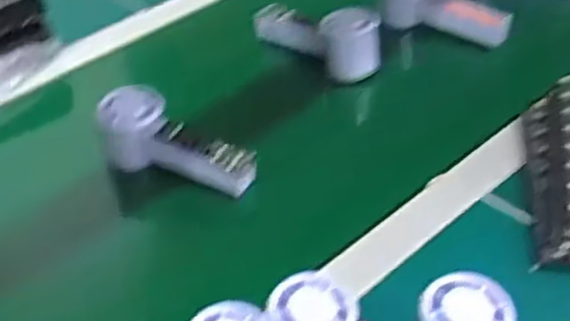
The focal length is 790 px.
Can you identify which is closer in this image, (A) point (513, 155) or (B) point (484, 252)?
(B) point (484, 252)

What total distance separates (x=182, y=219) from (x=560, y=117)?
15.46 inches

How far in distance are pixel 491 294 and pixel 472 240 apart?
0.472 feet

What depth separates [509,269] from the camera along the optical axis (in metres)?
0.628

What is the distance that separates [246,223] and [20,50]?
12.38 inches

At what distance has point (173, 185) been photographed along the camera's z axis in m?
0.802

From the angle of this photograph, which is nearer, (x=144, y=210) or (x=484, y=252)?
(x=484, y=252)

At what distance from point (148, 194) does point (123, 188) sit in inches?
1.22

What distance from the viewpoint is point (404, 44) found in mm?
918

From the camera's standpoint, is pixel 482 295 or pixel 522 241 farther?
pixel 522 241

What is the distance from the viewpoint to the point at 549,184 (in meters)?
0.642

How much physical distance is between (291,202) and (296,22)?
0.200 metres

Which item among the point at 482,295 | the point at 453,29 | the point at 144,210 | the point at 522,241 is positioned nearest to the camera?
the point at 482,295

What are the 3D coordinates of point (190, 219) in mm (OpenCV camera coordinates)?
(-102, 63, 846)

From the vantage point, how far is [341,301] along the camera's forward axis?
521 mm

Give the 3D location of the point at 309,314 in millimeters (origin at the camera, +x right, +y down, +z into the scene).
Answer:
(15, 100, 514)

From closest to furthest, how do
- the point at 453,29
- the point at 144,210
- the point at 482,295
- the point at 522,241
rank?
the point at 482,295 → the point at 522,241 → the point at 144,210 → the point at 453,29

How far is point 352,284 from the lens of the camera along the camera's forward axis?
2.414ft

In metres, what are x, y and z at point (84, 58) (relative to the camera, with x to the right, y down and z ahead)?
(-0.228, -0.116, 0.882)

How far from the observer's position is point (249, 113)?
2.926ft

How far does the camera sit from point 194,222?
2.799ft

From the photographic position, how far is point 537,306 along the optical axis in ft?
1.988

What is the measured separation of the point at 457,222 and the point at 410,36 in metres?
0.312
